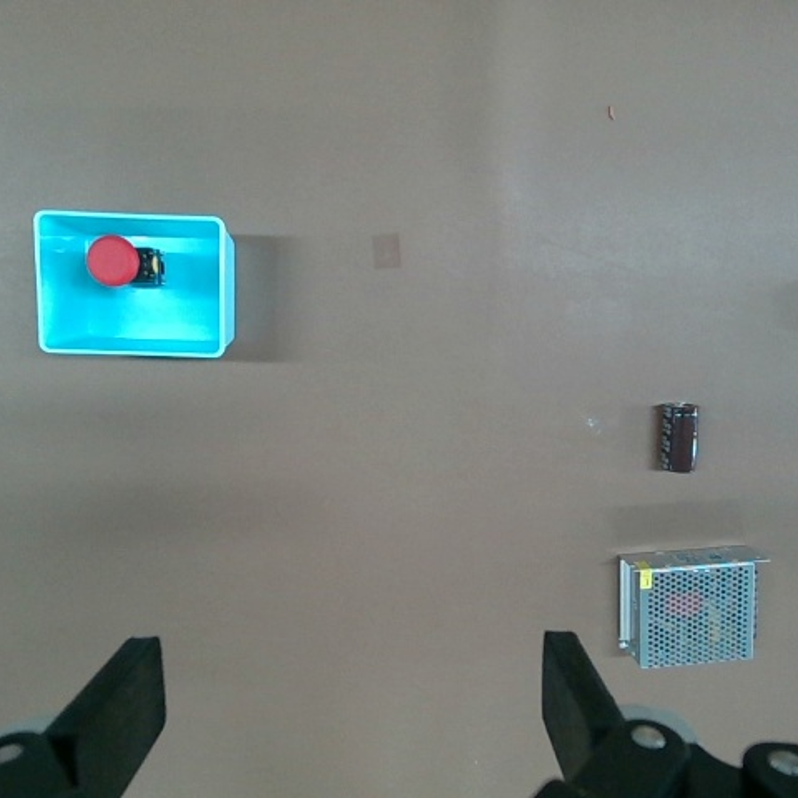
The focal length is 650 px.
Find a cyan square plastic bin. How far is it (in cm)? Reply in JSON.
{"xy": [180, 316], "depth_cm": 57.0}
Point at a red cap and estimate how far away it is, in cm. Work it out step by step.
Pixel: (113, 261)
Edges: (87, 261), (138, 261)
Size in pixels = 138 - 87 = 51 px
Actual size: about 3.9 cm
Distance = focal length * actual size / size in pixels = 650 * 3.9 / 51 = 49.7 cm
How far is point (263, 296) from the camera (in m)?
0.57
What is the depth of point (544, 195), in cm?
56.9
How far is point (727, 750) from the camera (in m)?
0.65
